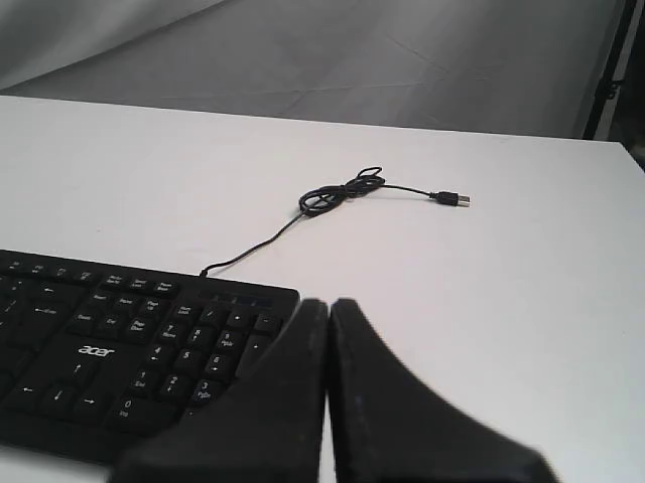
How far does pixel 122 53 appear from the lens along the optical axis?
1.17 m

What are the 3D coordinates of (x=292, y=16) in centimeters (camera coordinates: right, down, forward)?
(-6.3, -45.0, 109.5)

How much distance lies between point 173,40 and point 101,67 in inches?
7.82

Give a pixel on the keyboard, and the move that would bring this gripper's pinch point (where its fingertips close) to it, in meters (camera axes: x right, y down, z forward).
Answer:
(130,352), offset (-0.119, 0.047, 0.187)

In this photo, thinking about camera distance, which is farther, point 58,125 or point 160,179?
point 58,125

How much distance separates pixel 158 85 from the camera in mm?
1211

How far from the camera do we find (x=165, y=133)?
0.66 meters

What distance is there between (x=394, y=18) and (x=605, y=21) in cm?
41.5

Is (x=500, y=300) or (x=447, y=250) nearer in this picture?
(x=500, y=300)

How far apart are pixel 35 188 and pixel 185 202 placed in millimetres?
159

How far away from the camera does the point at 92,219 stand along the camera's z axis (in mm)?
476

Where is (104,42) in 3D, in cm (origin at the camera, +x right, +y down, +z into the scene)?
(-50.3, -41.4, 116.1)

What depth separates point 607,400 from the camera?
12.60 inches

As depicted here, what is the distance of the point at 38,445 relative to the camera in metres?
0.26

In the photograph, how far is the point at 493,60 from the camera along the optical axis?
1072 millimetres

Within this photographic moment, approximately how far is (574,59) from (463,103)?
9.20 inches

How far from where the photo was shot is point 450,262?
1.439 ft

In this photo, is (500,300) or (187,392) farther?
(500,300)
